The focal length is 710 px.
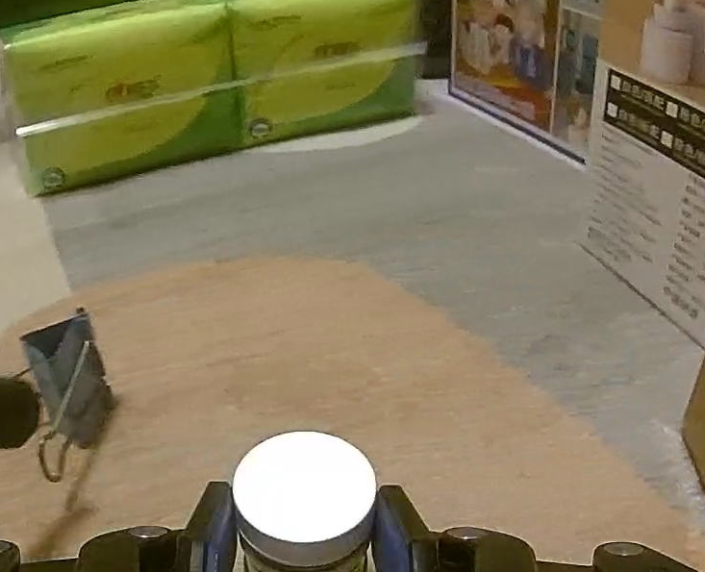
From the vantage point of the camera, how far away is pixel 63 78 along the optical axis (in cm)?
35.9

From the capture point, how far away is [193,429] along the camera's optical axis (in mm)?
232

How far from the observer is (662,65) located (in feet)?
0.839

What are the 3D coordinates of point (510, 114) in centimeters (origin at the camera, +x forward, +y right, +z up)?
(47.0, 10.7, 11.6)

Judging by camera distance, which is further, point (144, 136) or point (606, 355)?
point (144, 136)

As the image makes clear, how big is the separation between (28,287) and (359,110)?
244 millimetres

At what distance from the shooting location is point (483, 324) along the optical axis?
283 millimetres

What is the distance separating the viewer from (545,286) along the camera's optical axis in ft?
1.007

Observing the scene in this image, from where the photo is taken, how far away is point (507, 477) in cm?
21.5

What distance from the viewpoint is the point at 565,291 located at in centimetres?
30.3

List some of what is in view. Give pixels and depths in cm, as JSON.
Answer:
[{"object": "tan mat", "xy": [306, 358], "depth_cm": 26.6}, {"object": "small round jar", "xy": [304, 535], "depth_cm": 11.9}]

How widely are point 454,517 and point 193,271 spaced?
0.560 ft

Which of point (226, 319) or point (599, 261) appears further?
point (599, 261)

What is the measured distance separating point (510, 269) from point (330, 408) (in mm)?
119

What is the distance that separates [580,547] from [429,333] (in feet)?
0.364

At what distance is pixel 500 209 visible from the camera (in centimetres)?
36.9

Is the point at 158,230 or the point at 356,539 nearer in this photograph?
the point at 356,539

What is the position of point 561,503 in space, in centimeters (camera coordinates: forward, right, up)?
(20.4, 6.4, -6.5)
